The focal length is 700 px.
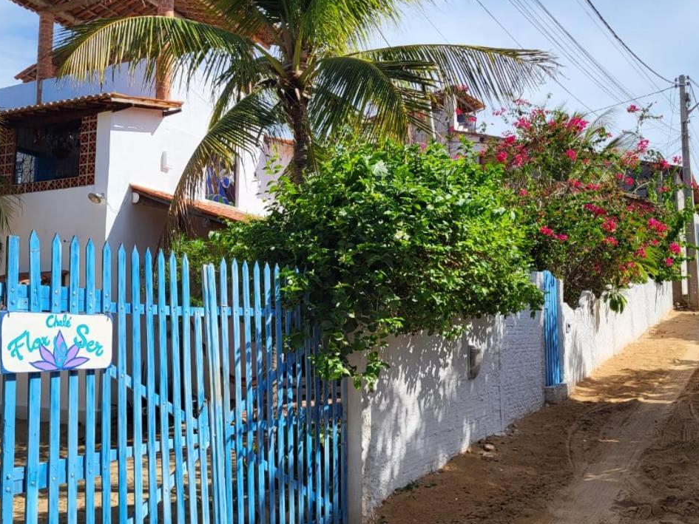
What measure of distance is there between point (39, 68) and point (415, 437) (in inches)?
456

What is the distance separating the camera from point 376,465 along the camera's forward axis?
5.89 metres

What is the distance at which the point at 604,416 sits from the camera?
9606 millimetres

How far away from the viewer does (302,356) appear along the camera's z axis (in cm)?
528

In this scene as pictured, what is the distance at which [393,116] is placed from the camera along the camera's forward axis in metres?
7.60

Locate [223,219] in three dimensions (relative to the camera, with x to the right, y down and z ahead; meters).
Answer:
(-1.92, -0.65, 10.67)

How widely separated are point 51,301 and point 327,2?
17.9 ft

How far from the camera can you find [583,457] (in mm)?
7854

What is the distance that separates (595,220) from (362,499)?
27.1 feet

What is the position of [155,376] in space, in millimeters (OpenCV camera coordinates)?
(-1178, 697, 4221)

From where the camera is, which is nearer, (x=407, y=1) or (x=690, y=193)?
(x=407, y=1)

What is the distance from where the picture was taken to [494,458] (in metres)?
7.70

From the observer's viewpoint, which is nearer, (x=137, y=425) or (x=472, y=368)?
(x=137, y=425)

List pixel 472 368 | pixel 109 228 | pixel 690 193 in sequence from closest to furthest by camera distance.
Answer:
1. pixel 472 368
2. pixel 109 228
3. pixel 690 193

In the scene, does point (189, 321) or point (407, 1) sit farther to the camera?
point (407, 1)

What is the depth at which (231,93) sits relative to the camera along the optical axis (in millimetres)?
8885

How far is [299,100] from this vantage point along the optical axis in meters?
8.26

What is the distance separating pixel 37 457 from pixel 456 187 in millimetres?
4083

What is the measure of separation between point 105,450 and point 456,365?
180 inches

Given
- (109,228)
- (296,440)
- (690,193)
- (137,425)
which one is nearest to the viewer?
(137,425)

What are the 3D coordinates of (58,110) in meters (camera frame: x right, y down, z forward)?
(-5.10, -2.66, 12.12)

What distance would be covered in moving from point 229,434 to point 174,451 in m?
0.48

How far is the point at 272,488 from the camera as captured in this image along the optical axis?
4773 millimetres
